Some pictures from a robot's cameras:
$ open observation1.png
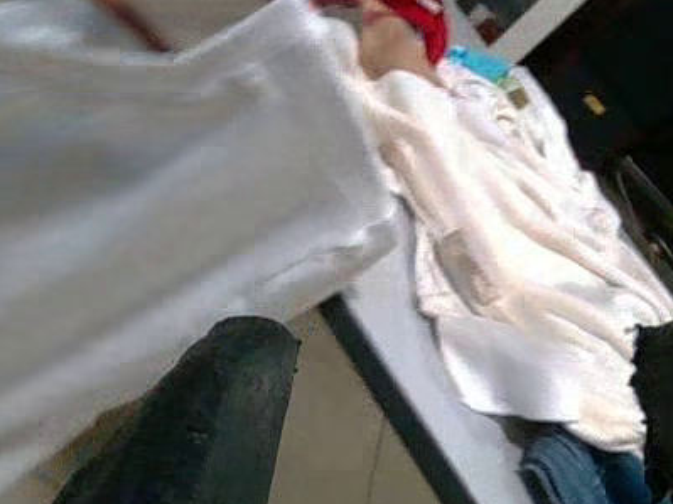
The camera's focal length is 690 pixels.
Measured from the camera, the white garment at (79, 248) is 10.0 inches away.
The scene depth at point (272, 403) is 3.7 inches.
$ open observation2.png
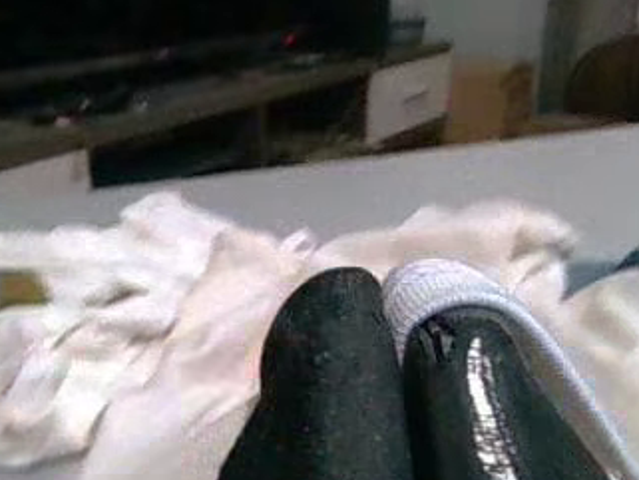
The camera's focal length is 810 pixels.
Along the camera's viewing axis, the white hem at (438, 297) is 3.4 inches out.
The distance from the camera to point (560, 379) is 3.6 inches.
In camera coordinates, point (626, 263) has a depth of 17.9 inches.
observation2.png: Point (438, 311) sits 3.3 inches from the camera.
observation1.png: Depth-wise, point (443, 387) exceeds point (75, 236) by 2.5 inches.
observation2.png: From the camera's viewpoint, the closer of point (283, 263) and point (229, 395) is point (229, 395).
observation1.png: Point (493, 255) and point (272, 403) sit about 12.5 inches from each other.
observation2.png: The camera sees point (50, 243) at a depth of 18.4 inches.
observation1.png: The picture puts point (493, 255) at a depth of 15.5 inches.
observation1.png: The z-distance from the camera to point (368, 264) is 10.5 inches.
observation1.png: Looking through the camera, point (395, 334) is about 12.5 inches away.
